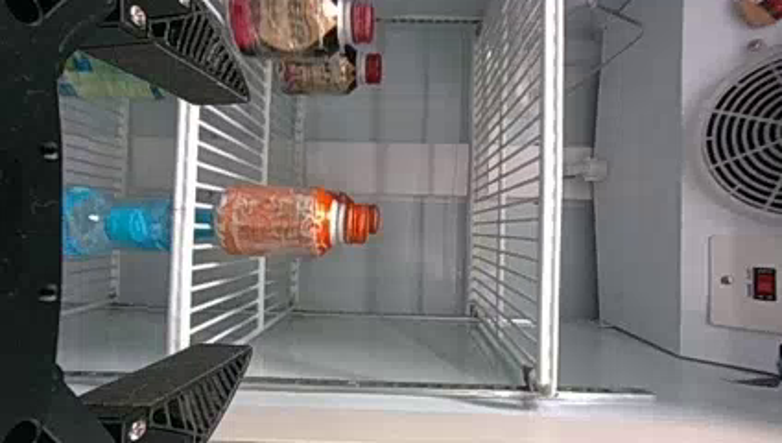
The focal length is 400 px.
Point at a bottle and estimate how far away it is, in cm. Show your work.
Location: (283, 28)
Opposite edges: (231, 28), (373, 28)
Span in pixels = 373 - 231 = 142 px
True span ≈ 12.8 cm
Distance from the camera = focal length * true span / span in pixels = 400 * 12.8 / 142 = 36.1 cm
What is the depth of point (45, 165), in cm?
7.9
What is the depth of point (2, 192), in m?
0.07
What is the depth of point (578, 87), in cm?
65.3
